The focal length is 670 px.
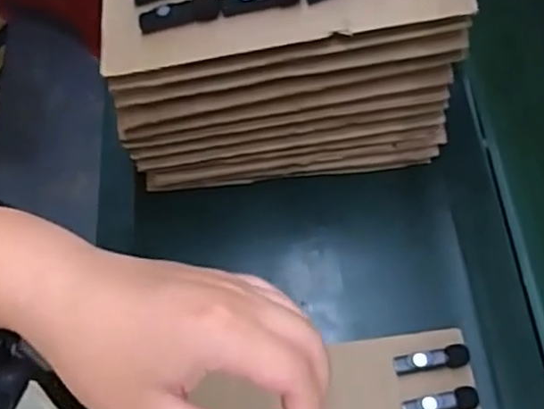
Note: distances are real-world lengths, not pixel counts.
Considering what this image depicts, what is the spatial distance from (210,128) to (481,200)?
302 millimetres

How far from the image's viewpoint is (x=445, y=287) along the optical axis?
2.275 feet

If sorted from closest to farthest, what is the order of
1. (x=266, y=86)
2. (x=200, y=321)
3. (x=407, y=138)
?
(x=200, y=321), (x=266, y=86), (x=407, y=138)

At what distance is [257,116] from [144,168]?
5.00 inches

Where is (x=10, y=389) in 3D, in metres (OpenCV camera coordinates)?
(-0.127, 0.090, 0.335)

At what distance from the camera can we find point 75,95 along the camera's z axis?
1.61 metres

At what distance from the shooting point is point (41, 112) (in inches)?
64.57

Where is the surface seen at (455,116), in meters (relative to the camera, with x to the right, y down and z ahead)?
(0.194, -0.093, 0.692)

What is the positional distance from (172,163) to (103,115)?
1.02m

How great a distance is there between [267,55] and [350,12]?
0.238 ft

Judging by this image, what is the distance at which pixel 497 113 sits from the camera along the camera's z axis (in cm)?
89.4

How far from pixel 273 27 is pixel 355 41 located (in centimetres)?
6.5

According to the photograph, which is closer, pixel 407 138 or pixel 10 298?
pixel 10 298

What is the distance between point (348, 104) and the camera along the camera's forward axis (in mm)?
584

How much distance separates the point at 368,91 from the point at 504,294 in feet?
0.85

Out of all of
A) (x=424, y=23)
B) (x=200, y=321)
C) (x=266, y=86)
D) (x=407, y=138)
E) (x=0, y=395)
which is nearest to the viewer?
(x=200, y=321)

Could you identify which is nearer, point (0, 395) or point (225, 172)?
point (0, 395)

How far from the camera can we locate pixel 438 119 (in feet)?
2.02

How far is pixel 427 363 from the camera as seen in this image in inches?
22.68

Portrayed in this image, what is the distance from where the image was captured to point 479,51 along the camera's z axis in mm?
875

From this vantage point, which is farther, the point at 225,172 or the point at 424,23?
the point at 225,172

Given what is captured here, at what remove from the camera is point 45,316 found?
28.6 centimetres

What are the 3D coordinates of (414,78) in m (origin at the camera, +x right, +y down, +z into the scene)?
(0.121, -0.107, 0.558)
